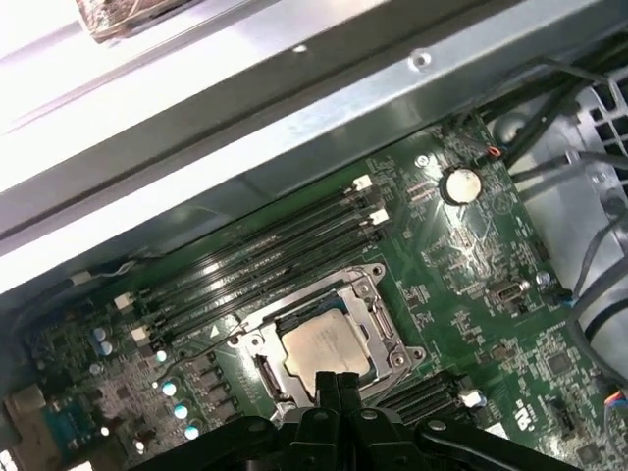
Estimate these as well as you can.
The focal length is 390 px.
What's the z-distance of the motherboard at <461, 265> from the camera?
23 centimetres.

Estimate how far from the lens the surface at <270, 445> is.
The camera is 10 centimetres from the surface at <270, 445>.

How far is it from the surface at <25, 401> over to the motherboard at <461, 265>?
I get 25 centimetres.

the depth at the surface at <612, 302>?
It's about 24 centimetres away.

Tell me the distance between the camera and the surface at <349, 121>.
Around 8 centimetres.

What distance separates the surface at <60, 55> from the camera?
I'd say 25 centimetres.

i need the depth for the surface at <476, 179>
Depth: 22 centimetres.

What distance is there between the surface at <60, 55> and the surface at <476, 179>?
Best guess: 27 centimetres.

